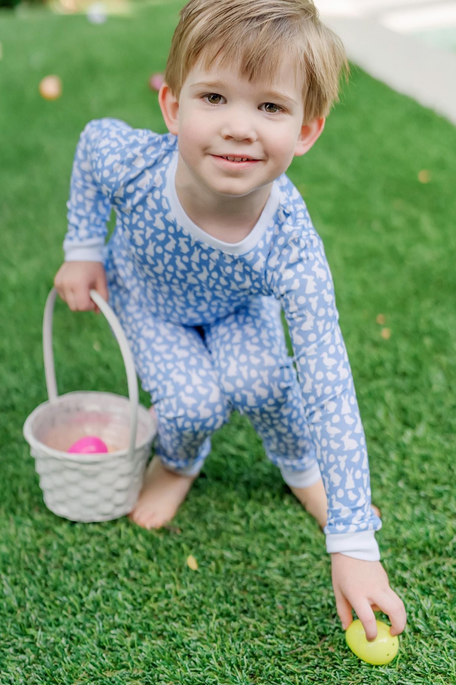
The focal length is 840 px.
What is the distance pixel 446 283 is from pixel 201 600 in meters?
1.57

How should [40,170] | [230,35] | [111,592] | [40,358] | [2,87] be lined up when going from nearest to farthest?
[230,35] → [111,592] → [40,358] → [40,170] → [2,87]

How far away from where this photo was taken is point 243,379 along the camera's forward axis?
180 centimetres

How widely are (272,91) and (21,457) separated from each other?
3.72ft

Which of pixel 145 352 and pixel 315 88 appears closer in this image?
pixel 315 88

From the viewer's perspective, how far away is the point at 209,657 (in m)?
1.56

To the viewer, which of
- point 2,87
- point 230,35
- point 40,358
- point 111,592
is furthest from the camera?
point 2,87

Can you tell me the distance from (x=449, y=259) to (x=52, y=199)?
1.66 m

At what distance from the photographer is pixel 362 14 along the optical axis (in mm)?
6923

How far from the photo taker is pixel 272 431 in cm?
190

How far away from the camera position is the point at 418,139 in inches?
161

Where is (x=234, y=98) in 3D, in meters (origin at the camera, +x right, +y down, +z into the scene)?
(0.01, -0.42, 1.44)

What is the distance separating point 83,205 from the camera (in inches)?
75.4

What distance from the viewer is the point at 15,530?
1.85 m

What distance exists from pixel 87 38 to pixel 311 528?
15.8 ft

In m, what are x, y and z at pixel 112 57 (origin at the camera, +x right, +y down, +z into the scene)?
(-0.74, -1.82, 5.38)

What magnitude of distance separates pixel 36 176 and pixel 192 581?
2508mm

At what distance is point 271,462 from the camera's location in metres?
2.10

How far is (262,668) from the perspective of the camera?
155 centimetres

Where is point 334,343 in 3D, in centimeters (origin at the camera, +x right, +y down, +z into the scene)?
(20, 0, 158)

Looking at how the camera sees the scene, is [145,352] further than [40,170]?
No

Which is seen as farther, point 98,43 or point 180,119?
point 98,43

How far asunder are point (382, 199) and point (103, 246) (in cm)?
185
